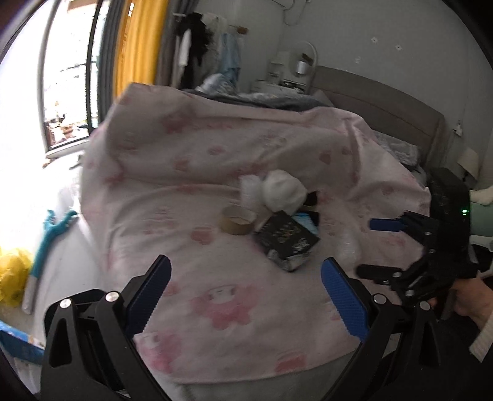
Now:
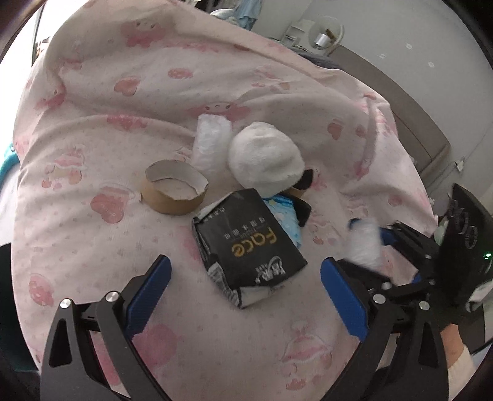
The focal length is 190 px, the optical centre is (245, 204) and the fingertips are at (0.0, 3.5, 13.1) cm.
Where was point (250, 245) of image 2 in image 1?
[287, 236]
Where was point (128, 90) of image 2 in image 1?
[184, 167]
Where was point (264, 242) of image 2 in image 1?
[294, 233]
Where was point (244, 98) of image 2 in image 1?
[261, 158]
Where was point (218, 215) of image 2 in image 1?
[267, 227]
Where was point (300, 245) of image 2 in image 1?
[316, 234]
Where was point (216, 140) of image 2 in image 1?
[254, 189]
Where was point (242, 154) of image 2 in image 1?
[271, 193]
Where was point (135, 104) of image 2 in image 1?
[191, 176]
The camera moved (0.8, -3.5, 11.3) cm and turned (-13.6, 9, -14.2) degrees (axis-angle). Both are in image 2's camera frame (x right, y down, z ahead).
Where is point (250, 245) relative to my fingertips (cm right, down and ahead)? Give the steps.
In image 1: (287, 236)
Lens distortion: small
Corrected for the turn = (287, 236) rotated by (13.6, -9, 14.2) degrees = (253, 196)
Parallax in y = 196 - 245 = -49 px
Pixels from centre = 196 - 204 = -8 px
Depth = (focal length * move down - pixels from centre * move ahead) / parallax = (190 * (-3.5) - (-8) * 11.3) / (-49) = (-665 - (-90.4)) / (-49) = -574.6 / (-49) = 11.7 cm
Right of the camera = (x - centre x) * depth / focal length = (250 - 245) * 11.7 / 190 = 0.3 cm
Down from the camera = (y - centre y) * depth / focal length = (245 - 204) * 11.7 / 190 = 2.5 cm
Offset = (right, down, depth) - fingertips = (0.3, 2.5, 11.7) - (0.0, 3.5, 13.1) = (0.3, -1.0, -1.4) cm
Would closing now pinch that exact spot? maybe
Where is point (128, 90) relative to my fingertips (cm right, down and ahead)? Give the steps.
In image 1: (184, 167)
Lens distortion: too large to triangulate
Depth ≈ 15.0 cm
Right of the camera ≈ -12.7 cm
Down from the camera ≈ -12.4 cm
Offset = (right, down, depth) - fingertips = (-12.7, -12.4, 15.0) - (0.0, 3.5, 13.1) = (-12.7, -15.9, 1.9) cm
Would closing now pinch that exact spot? no
